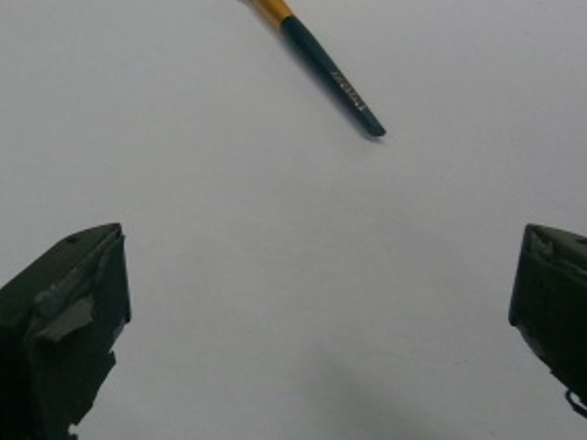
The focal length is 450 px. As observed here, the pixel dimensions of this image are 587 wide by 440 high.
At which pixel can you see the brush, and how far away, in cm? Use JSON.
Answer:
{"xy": [315, 56], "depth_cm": 24.0}

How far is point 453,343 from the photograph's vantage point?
5.96 inches

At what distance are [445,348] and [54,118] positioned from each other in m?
0.215

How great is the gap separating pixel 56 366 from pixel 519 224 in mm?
172

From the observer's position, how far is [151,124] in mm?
225

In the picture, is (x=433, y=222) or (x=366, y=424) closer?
(x=366, y=424)

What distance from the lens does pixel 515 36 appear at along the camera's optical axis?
0.265 meters

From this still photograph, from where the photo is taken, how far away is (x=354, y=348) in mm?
151

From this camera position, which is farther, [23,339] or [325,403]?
[325,403]

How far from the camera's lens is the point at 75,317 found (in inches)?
2.78

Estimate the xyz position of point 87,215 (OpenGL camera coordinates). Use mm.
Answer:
(-88, 2, -189)

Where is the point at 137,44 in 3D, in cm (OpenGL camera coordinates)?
(-9.6, 10.8, -27.2)

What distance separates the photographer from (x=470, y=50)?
0.257 meters

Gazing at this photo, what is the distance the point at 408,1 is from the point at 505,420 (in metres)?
0.258

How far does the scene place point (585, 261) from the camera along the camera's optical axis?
0.250 ft

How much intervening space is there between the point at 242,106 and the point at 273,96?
0.017 meters

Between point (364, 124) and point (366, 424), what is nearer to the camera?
point (366, 424)

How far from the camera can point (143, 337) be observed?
0.155m
